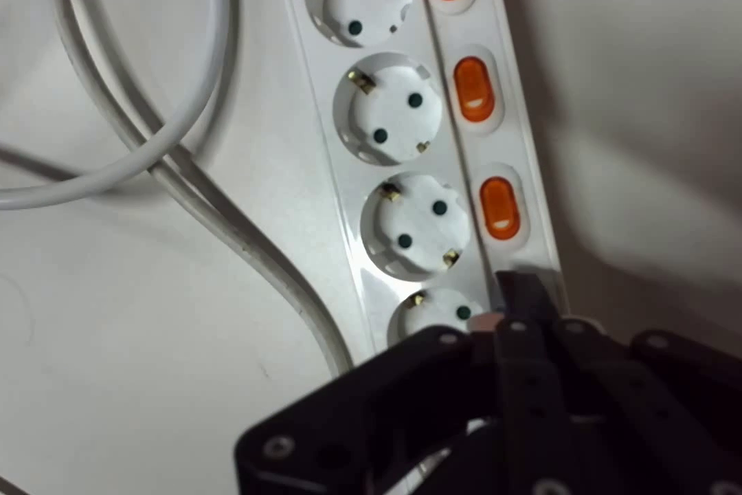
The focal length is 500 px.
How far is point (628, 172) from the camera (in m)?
0.202
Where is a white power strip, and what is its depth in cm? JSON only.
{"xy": [409, 60], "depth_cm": 18.3}
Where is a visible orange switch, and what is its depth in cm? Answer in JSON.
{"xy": [497, 193], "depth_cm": 17.8}
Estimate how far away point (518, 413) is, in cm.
8.9
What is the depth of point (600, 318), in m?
0.210
